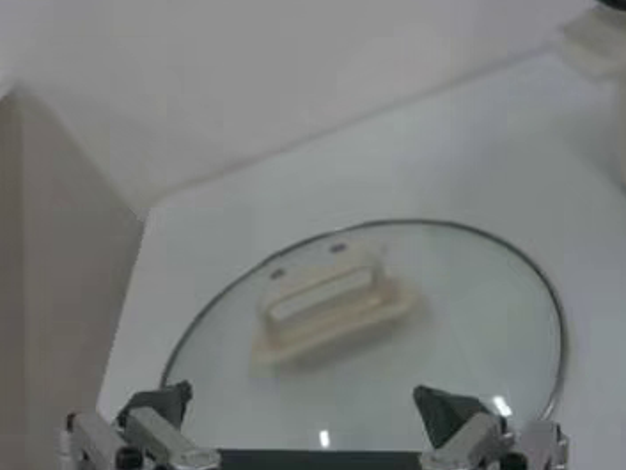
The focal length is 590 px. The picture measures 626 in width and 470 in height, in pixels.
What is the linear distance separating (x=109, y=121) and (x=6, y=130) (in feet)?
0.396

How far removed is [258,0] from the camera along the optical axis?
62.4 centimetres

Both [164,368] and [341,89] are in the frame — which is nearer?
[164,368]

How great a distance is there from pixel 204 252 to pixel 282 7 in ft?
0.903

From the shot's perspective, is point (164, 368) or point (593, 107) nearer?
point (164, 368)

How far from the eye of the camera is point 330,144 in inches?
26.63

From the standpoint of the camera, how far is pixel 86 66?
640 millimetres

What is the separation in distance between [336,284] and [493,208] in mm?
170

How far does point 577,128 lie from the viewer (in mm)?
525

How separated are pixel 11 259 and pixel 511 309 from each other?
2.117ft

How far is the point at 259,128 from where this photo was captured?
69.7 cm

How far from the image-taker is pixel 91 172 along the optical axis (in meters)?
0.704

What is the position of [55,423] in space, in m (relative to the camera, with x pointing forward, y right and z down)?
(0.909, -0.416, 0.303)

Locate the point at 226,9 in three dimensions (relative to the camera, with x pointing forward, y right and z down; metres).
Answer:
(0.625, -0.094, -0.240)

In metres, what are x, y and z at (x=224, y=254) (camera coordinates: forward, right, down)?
(0.563, -0.087, 0.019)

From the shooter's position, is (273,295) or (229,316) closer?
(273,295)

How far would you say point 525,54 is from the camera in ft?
2.231

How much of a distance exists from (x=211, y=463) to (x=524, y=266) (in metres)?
0.309

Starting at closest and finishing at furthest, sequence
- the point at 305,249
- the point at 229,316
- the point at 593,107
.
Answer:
the point at 229,316
the point at 305,249
the point at 593,107

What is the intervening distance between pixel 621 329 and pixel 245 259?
1.030 feet

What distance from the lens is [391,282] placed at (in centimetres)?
38.4

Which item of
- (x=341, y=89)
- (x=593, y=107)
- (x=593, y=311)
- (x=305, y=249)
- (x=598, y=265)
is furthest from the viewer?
(x=341, y=89)

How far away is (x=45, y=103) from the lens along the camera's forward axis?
65.5 centimetres
